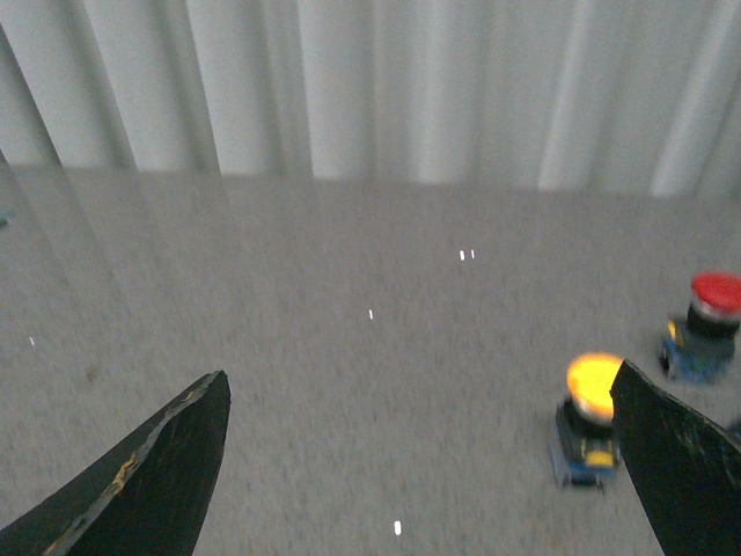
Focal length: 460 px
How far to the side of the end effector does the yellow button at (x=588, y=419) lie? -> Maybe 10.7 cm to the right.
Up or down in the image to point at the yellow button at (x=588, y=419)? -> Nudge it down.
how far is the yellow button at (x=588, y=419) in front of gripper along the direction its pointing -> Looks like 9.8 cm.
